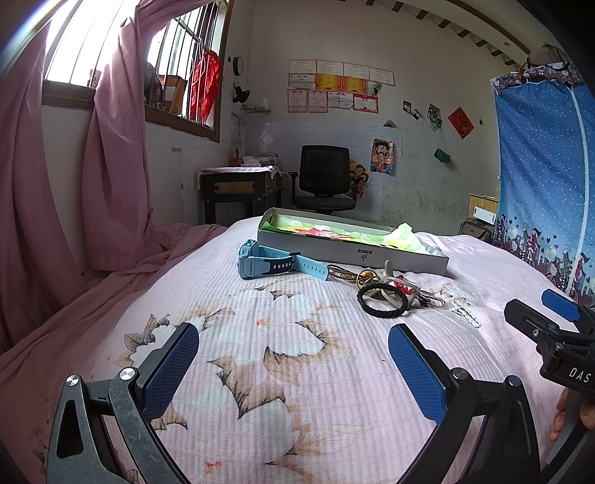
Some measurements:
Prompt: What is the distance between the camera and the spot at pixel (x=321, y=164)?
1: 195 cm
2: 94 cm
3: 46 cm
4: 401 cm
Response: 1

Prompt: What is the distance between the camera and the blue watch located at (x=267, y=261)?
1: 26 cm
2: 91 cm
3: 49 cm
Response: 1

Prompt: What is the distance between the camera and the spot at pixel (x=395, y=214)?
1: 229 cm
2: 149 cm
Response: 1

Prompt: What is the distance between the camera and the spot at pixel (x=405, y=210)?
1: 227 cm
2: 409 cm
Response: 1

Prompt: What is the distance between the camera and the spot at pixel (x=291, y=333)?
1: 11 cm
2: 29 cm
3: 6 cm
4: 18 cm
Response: 4

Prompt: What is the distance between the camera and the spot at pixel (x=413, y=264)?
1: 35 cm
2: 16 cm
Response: 1

